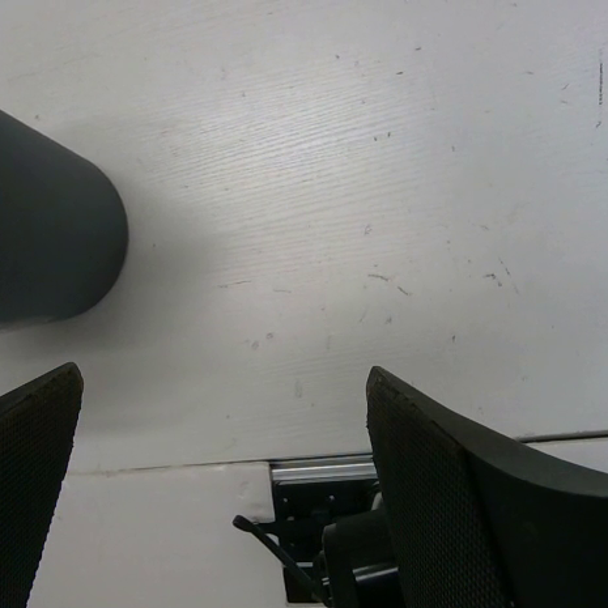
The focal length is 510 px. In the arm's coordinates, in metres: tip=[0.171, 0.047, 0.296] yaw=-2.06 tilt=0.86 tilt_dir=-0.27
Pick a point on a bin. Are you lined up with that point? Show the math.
Bin: at (8, 236)
Going straight down, the gripper lands at: (322, 324)
Gap right in the image ≈ -0.159 m
Gap up in the image ≈ 0.057 m
Image right, in the arm's axes = (cos(yaw), sin(yaw)) = (cos(-2.06), sin(-2.06)) = (-0.470, -0.883)
Image up, in the arm's axes = (-sin(yaw), cos(yaw)) = (0.883, -0.470)
Move = gap right · image right + gap up · image up = -0.159 · (-0.470, -0.883) + 0.057 · (0.883, -0.470) = (0.125, 0.114) m
Goal = tip + move = (0.171, 0.047) + (0.125, 0.114) = (0.296, 0.161) m
Length of the move = √(0.125² + 0.114²) = 0.169 m
Lined up (within 0.02 m)? 0.169 ≥ 0.02, so no
